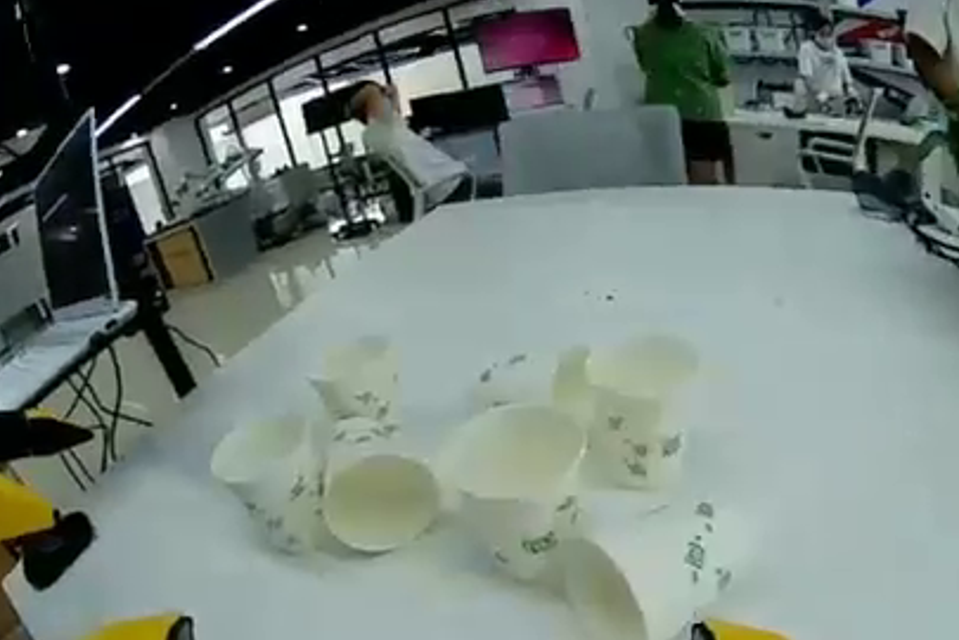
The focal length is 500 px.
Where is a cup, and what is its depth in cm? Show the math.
Location: (380, 487)
Edge pixels: (325, 484), (436, 484)
Span in the image = 436 - 325 = 111 px
Real span ≈ 7.2 cm
Depth = focal length * real span / span in the image = 500 * 7.2 / 111 = 32.4 cm
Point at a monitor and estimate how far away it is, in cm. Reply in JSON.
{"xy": [517, 39], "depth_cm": 228.0}
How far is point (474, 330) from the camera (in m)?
0.559
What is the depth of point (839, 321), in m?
0.391
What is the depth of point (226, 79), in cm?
499.4
